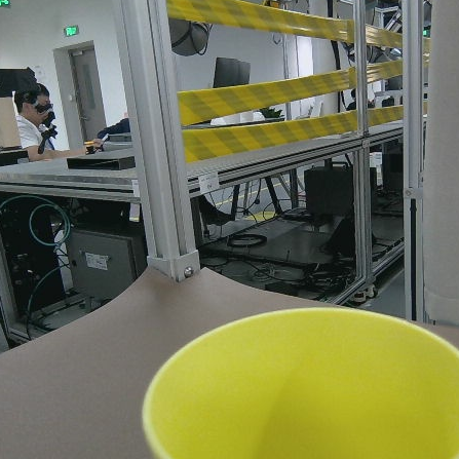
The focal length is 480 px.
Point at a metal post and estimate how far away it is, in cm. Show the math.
Position in the image: (142, 14)
Edge pixels: (132, 129), (179, 122)
Apparent size = √((179 - 132)² + (129 - 122)²) = 48 px
Real size ≈ 4.1 cm
Depth = focal length · real size / apparent size = 480 · 4.1 / 48 = 41.0 cm
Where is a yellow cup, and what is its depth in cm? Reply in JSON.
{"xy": [308, 387], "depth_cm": 16.1}
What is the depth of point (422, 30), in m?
0.869
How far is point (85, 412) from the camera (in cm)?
27.6
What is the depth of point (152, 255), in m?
0.447
